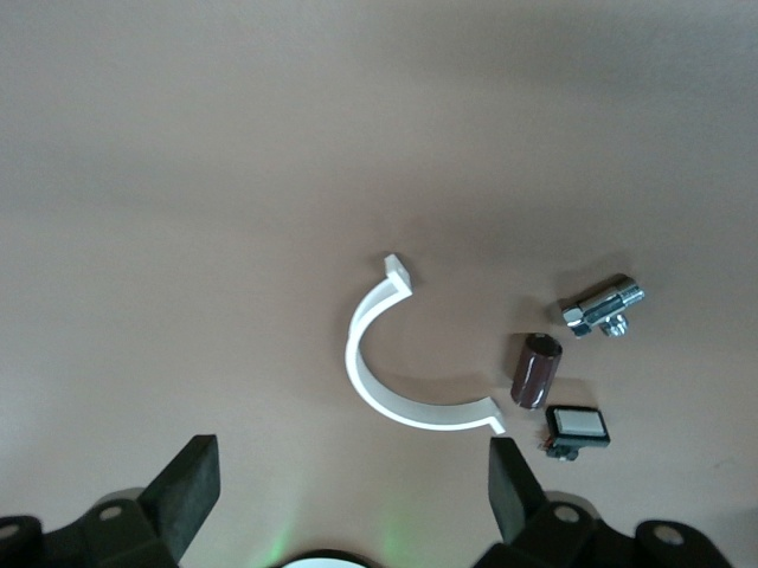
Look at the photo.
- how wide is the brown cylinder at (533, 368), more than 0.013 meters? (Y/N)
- Y
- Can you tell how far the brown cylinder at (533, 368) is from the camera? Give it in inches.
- 14.5 inches
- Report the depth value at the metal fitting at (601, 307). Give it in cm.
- 34.6 centimeters
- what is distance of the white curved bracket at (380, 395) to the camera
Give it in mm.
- 409 millimeters
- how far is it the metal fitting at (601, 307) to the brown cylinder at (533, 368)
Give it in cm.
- 7.0 centimeters
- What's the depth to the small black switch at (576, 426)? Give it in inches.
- 16.1 inches
